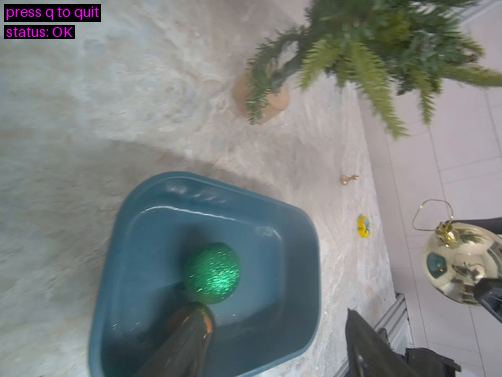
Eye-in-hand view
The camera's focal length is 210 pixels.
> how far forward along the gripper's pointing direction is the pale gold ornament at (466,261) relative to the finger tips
about 6.3 centimeters
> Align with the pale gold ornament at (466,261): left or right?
right
